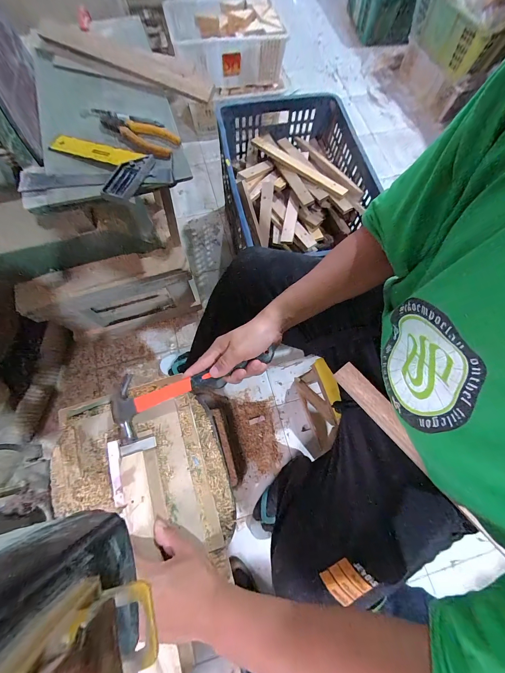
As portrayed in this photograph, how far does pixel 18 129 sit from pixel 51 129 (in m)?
0.125

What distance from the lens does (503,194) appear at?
0.194 m

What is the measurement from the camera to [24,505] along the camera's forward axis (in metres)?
0.388

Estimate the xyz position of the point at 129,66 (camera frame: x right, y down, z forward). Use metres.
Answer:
(-0.242, -0.532, 0.509)

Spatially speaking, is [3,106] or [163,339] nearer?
[3,106]

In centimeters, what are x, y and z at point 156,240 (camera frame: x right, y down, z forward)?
(-26.4, -26.6, 71.5)

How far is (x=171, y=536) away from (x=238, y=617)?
0.122m

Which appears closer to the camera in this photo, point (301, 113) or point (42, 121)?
point (42, 121)

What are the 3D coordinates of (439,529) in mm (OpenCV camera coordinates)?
(259, 268, 360)

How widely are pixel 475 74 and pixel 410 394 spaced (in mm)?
1770

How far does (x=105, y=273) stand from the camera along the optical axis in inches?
27.21

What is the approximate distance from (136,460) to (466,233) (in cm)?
48.8

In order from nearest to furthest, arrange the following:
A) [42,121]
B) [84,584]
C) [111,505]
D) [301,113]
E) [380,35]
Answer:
[84,584]
[111,505]
[42,121]
[301,113]
[380,35]

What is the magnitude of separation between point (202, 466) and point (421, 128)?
190.2 cm

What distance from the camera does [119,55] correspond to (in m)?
0.501

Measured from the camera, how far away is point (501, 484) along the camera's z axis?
22.4cm

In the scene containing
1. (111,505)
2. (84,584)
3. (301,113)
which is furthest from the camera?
(301,113)

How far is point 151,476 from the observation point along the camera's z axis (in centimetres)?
39.3

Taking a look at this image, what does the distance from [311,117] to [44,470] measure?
1.254 meters

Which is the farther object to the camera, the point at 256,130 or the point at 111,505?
the point at 256,130

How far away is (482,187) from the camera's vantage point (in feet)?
0.694

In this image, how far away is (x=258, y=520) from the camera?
79.8cm

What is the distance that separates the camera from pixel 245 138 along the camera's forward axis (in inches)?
37.04
